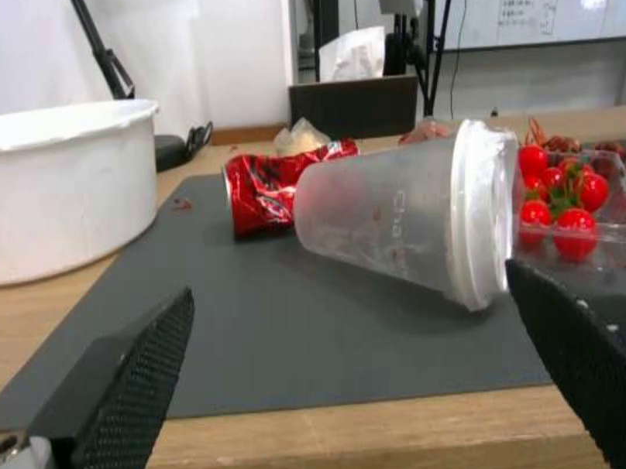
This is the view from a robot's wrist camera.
In this photo, of the surface at (x=329, y=193) and the crushed red can seen at (x=266, y=187), the one closer to the camera is the surface at (x=329, y=193).
A string stretched from the surface at (x=351, y=403) to the crushed red can seen at (x=266, y=187) would measure 191 mm.
The estimated depth of the surface at (x=319, y=112) from the camera is 643 mm.
Of the two, the surface at (x=186, y=51) and the surface at (x=244, y=426), the one nearest the camera is the surface at (x=244, y=426).
